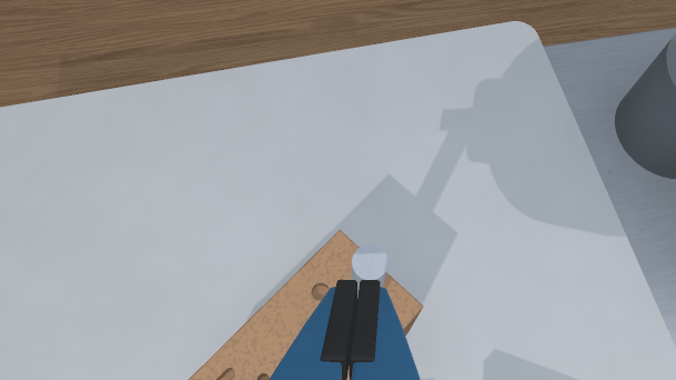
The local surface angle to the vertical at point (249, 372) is 90 deg.
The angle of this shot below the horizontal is 68 deg.
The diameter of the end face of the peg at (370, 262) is 0.01 m.
